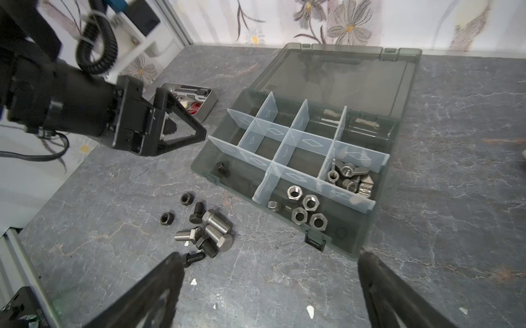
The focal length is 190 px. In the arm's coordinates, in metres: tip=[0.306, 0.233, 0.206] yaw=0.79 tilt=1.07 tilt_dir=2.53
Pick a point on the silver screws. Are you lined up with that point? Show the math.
Silver screws: at (218, 224)
Going straight down, the gripper lands at: (309, 280)
Error right in the picture ≈ -0.141 m
Error up in the picture ≈ 0.074 m
Picture right, in the arm's axes = (cos(yaw), sin(yaw)) = (cos(0.79), sin(0.79)) = (0.704, 0.710)
Picture up, in the arm's axes = (-sin(yaw), cos(yaw)) = (-0.710, 0.704)
Move = error right × picture right + error up × picture up = -0.141 × (0.704, 0.710) + 0.074 × (-0.710, 0.704) = (-0.152, -0.048) m
Goal = tip + move = (0.306, 0.233) + (-0.152, -0.048) = (0.154, 0.185) m
Length of the move = √((-0.152)² + (-0.048)²) = 0.159 m
Lined up (within 0.02 m)? 0.159 ≥ 0.02, so no
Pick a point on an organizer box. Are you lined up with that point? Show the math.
Organizer box: at (351, 221)
Going straight down, the gripper lands at: (309, 280)
Error right in the picture ≈ 0.066 m
Error up in the picture ≈ 0.067 m
Picture right, in the arm's axes = (cos(yaw), sin(yaw)) = (cos(0.79), sin(0.79)) = (0.704, 0.710)
Picture up, in the arm's axes = (-sin(yaw), cos(yaw)) = (-0.710, 0.704)
Move = error right × picture right + error up × picture up = 0.066 × (0.704, 0.710) + 0.067 × (-0.710, 0.704) = (-0.001, 0.094) m
Goal = tip + move = (0.306, 0.233) + (-0.001, 0.094) = (0.305, 0.327) m
Length of the move = √((-0.001)² + 0.094²) = 0.094 m
Lined up (within 0.02 m)? 0.094 ≥ 0.02, so no
